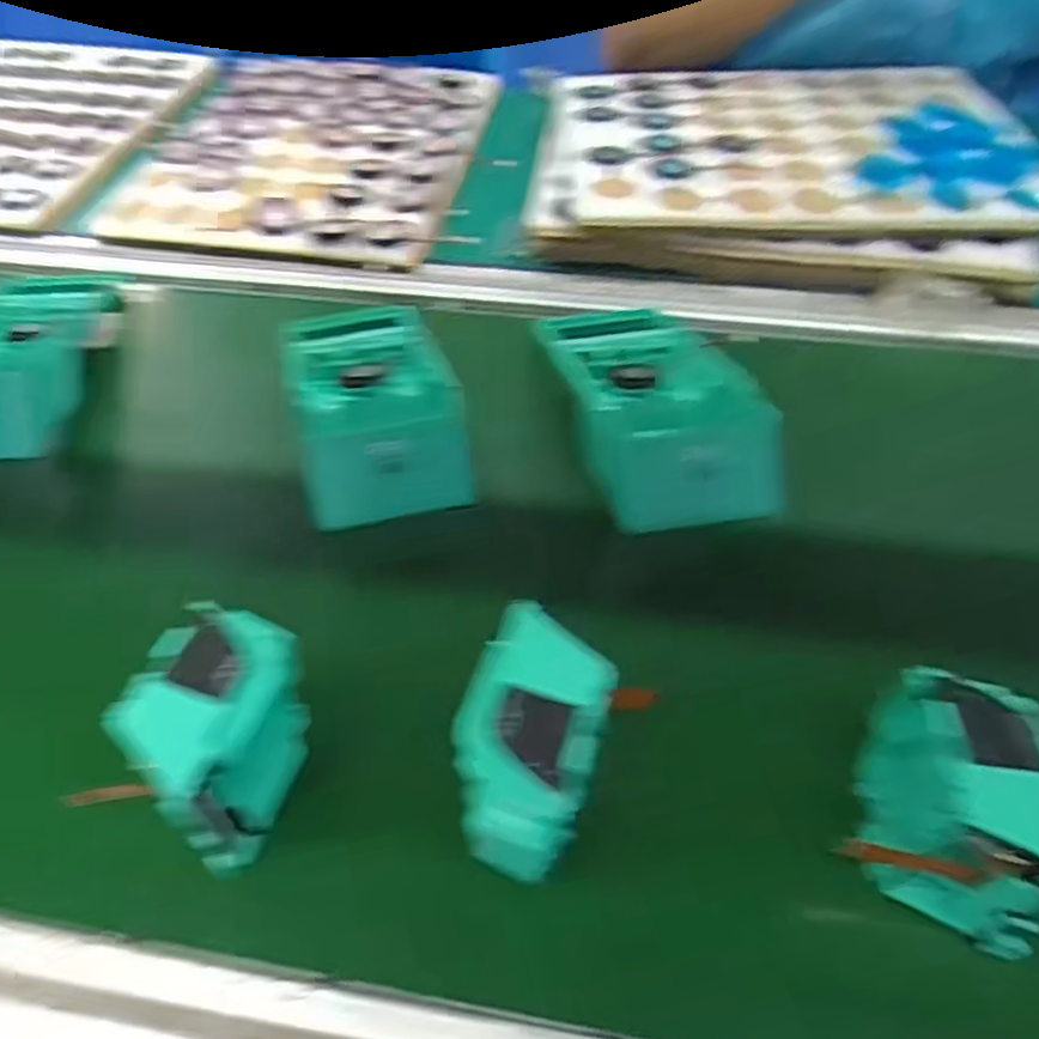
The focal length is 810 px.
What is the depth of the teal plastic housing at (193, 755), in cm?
31.1
